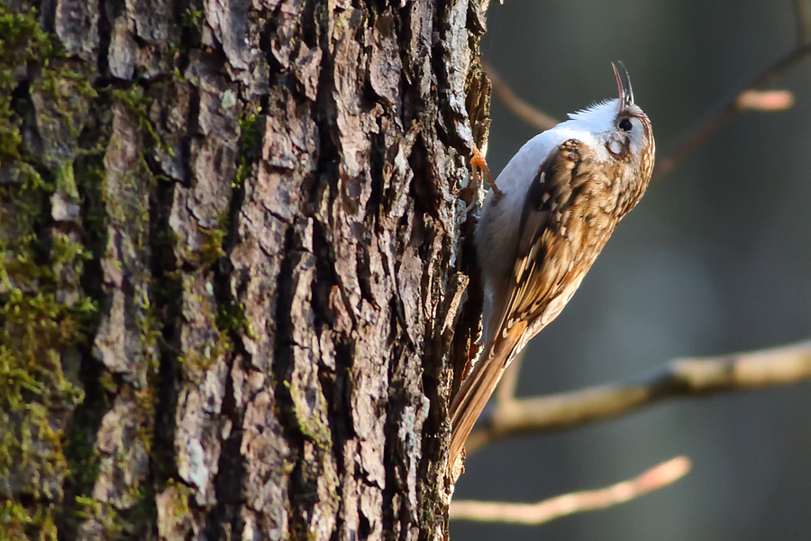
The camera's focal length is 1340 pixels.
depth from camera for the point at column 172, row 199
Approx. 26.6 cm
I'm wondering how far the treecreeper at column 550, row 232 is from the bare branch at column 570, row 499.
Approx. 9.0 cm
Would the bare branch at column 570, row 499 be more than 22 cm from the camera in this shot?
Yes
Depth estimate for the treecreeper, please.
Approx. 40.1 cm
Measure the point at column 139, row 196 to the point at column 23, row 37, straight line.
Approx. 3.8 cm
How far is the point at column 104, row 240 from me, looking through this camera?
Approx. 26.1 cm
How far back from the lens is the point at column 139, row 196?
Approx. 26.4 cm
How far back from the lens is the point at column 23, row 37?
Approx. 26.0 cm
